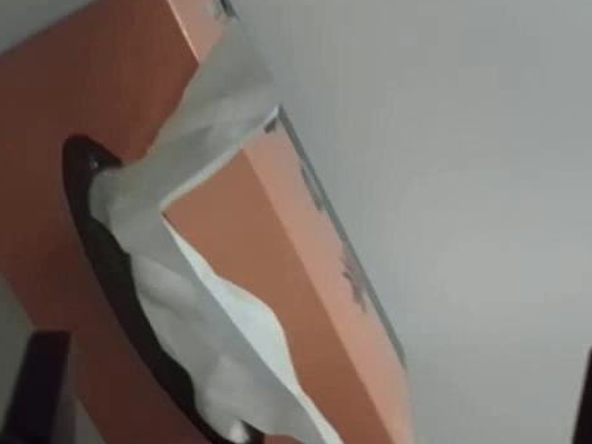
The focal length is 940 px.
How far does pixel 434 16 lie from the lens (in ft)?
1.492

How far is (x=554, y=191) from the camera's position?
0.482m

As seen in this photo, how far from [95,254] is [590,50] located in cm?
24.6

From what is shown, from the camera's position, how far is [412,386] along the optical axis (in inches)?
20.60

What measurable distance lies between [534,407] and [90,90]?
30.7 cm

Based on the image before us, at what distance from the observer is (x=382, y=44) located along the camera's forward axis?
1.511ft

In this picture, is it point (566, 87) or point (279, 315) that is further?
point (566, 87)

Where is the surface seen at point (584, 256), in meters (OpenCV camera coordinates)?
(0.140, 0.018, 0.493)

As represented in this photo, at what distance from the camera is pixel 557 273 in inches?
19.56

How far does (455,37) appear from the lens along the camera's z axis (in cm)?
45.8

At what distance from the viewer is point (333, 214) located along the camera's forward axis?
46.5cm

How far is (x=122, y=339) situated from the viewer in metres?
0.381

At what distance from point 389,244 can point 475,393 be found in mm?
98

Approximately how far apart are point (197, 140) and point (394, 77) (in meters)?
0.188

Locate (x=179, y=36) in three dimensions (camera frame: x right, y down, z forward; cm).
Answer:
(-4.2, -6.7, 34.0)

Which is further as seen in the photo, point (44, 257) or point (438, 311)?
point (438, 311)

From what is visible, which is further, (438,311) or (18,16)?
(438,311)
